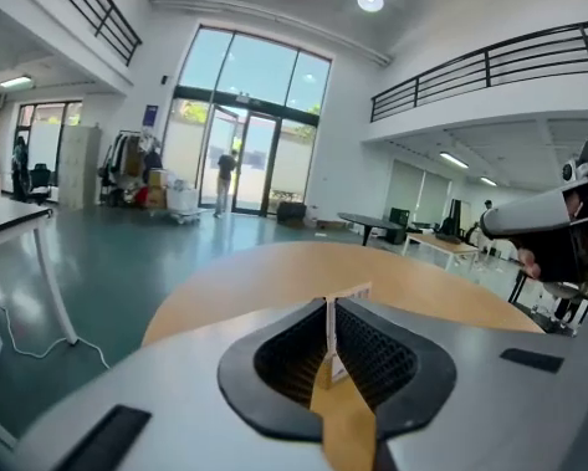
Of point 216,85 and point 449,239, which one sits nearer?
point 449,239

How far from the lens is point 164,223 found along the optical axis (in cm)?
294.1

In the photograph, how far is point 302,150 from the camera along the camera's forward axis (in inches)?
160.81

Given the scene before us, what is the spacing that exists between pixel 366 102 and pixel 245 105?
112.85 inches

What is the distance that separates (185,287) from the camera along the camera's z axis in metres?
0.420

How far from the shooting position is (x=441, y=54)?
171.2cm

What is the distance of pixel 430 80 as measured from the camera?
6.688ft

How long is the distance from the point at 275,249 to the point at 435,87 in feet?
12.232

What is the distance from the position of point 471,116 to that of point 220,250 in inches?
146.71

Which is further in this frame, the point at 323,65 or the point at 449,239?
the point at 323,65

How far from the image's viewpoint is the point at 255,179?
4.096 metres

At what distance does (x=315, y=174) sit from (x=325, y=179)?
10.51 inches

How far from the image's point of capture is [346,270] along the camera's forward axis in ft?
1.943

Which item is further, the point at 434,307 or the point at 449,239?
the point at 449,239

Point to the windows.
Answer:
[246,122]

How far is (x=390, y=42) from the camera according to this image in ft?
9.010

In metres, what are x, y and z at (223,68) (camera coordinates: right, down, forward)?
(-1.706, -3.467, 3.128)

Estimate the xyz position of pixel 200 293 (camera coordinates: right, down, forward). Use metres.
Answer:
(-0.209, 0.131, 0.410)
